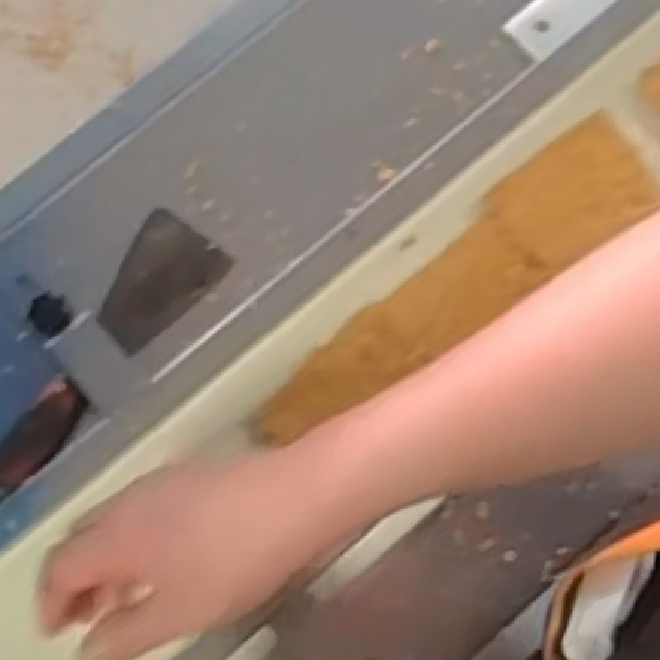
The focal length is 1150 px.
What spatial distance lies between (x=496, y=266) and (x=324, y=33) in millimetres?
169

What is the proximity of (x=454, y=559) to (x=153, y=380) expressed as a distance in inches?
7.55

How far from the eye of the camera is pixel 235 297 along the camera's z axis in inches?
25.52

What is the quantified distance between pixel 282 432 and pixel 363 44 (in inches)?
9.15

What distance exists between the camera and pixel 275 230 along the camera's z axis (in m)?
0.66

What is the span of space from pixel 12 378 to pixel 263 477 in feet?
0.71

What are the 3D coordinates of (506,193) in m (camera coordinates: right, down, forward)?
(0.100, -0.077, 0.673)

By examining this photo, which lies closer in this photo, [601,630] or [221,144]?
[601,630]

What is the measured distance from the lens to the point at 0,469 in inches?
23.82

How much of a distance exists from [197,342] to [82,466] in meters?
0.09

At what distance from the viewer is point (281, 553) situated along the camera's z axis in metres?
0.46

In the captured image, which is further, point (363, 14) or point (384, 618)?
point (363, 14)

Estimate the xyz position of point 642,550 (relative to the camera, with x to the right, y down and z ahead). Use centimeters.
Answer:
(14.0, 9.9, 51.5)

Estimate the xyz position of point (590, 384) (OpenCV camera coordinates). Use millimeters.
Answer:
(97, 21, 435)

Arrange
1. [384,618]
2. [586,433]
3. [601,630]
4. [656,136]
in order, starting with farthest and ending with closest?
1. [656,136]
2. [384,618]
3. [601,630]
4. [586,433]

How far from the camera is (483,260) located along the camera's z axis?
659 millimetres

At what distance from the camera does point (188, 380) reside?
2.045ft

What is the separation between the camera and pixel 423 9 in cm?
70.1

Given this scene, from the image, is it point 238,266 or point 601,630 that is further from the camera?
point 238,266

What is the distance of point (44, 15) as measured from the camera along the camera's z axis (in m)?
1.47

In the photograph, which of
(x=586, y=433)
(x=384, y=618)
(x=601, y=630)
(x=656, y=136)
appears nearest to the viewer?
(x=586, y=433)

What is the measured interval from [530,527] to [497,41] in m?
0.28

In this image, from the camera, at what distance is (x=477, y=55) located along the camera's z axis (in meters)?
0.70
